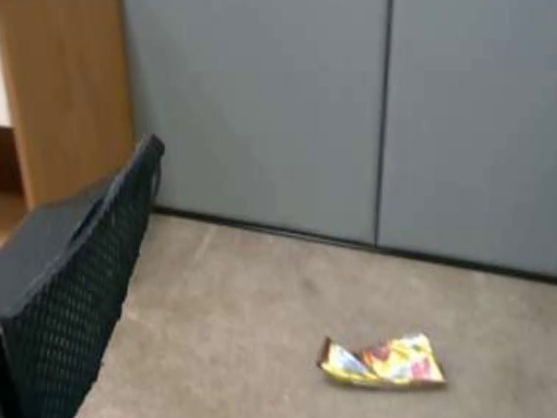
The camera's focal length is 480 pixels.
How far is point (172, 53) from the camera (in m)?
0.990
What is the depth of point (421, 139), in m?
0.935
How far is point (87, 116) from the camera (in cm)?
90.2
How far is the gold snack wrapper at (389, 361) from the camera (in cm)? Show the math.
True size ~ 18.8 cm
Edges: (318, 363), (435, 360)
Size in pixels = sqrt((435 - 318)**2 + (363 - 360)**2) = 117 px
Distance = focal length * true size / size in pixels = 480 * 18.8 / 117 = 77.1 cm
